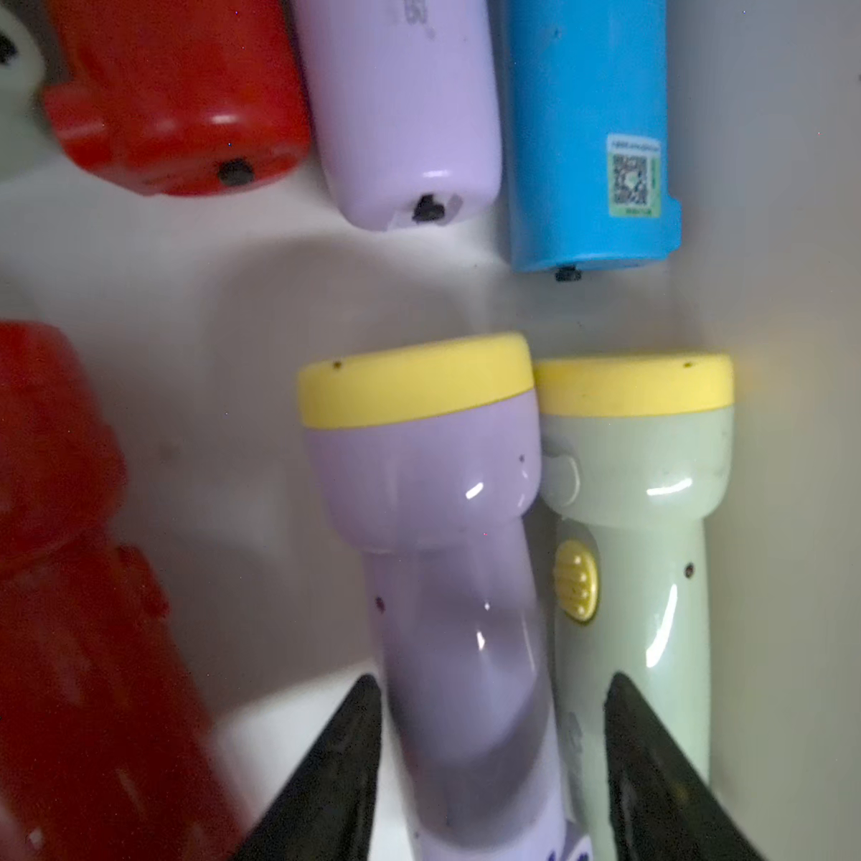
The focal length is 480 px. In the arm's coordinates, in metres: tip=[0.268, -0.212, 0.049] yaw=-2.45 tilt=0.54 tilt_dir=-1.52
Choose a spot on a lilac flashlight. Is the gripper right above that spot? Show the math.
Lilac flashlight: pixel (452, 582)
Spot straight below the gripper: (490, 694)
Error right in the picture ≈ -0.009 m
Error up in the picture ≈ 0.023 m
Picture right, in the arm's axes = (cos(yaw), sin(yaw)) = (cos(-2.45), sin(-2.45)) = (-0.770, -0.638)
Picture up, in the arm's axes = (-sin(yaw), cos(yaw)) = (0.638, -0.770)
Move = error right × picture right + error up × picture up = -0.009 × (-0.770, -0.638) + 0.023 × (0.638, -0.770) = (0.022, -0.012) m
Goal = tip + move = (0.268, -0.212) + (0.022, -0.012) = (0.290, -0.224) m
Distance to move = √(0.022² + (-0.012)²) = 0.025 m
Lined up (within 0.02 m)? 0.025 ≥ 0.02, so no
